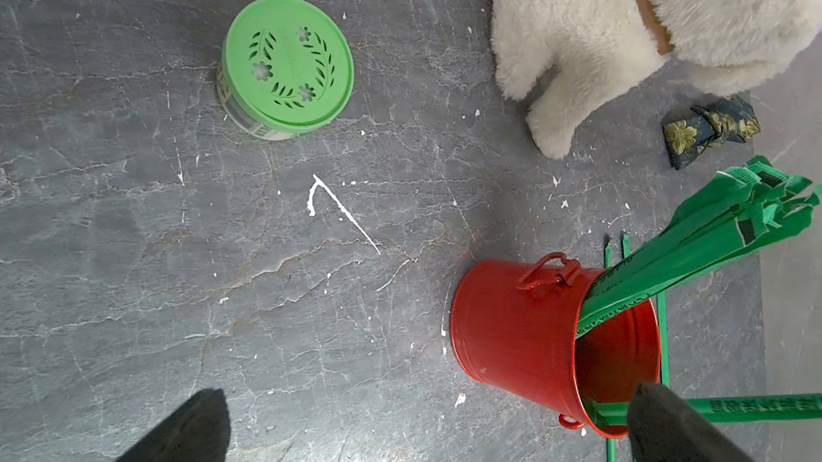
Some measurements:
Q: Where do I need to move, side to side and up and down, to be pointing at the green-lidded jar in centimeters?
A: 7.4 centimetres to the left and 3.5 centimetres up, roughly.
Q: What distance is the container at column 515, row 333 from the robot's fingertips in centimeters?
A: About 18.7 centimetres from the container.
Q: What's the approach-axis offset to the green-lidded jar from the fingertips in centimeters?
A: 16.0 centimetres or so.
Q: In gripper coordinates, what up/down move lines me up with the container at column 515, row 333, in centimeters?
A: The up/down offset of the container at column 515, row 333 from the tool axis, in the end effector's frame, is 11.7 centimetres down.
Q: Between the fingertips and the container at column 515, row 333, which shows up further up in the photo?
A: In the photo, the container at column 515, row 333 appears further up.
